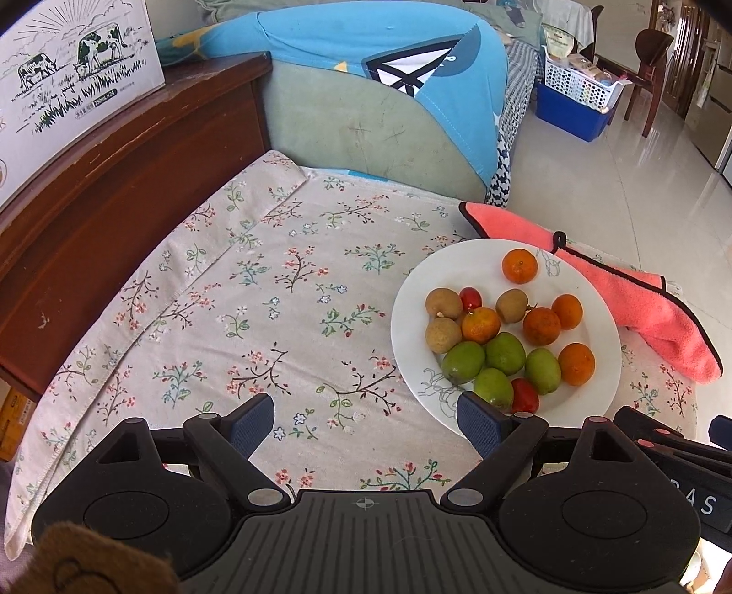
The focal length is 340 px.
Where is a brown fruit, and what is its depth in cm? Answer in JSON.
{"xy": [443, 302], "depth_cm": 26.2}
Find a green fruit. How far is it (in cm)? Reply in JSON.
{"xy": [504, 351], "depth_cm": 23.2}
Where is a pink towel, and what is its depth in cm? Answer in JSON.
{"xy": [639, 302], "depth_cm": 24.3}
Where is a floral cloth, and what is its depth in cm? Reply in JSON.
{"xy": [273, 289], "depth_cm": 31.1}
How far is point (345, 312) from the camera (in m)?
0.30
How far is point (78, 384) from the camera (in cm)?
22.9
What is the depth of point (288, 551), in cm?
4.6
